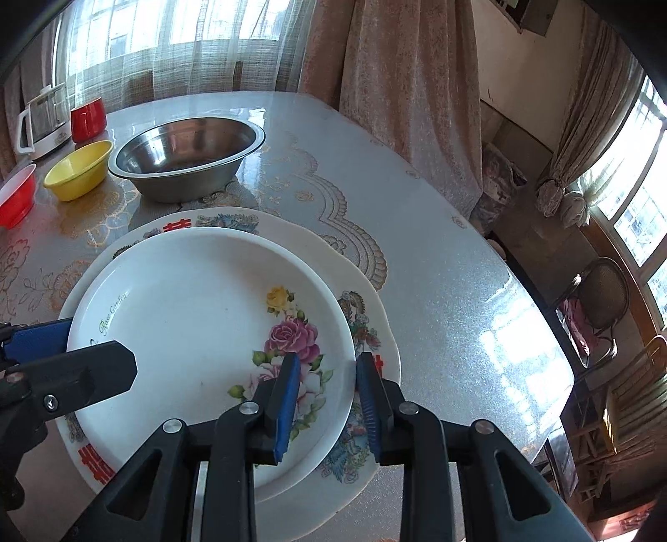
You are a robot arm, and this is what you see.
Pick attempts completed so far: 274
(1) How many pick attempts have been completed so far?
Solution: 274 pick attempts
(2) What's the camera depth reading for the rose plate near (200, 317)? (Unit: m) Reply in plain English.
Solution: Estimated at 0.143 m.
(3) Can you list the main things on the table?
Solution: Floral white dishes, a metal bowl, a yellow bowl, red containers and a clear jug with a white handle
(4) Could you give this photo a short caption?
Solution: Gripper over floral dishes
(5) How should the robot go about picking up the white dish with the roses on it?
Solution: Grip it gently by the rim and keep it level, since it could chip or break if dropped.
(6) What's nearer the camera in this picture, the spot at (352, 494) or the spot at (537, 227)? Reply in plain English.
Solution: Pretty sure it's the spot at (352, 494).
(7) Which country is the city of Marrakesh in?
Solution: Marrakesh is in Morocco.
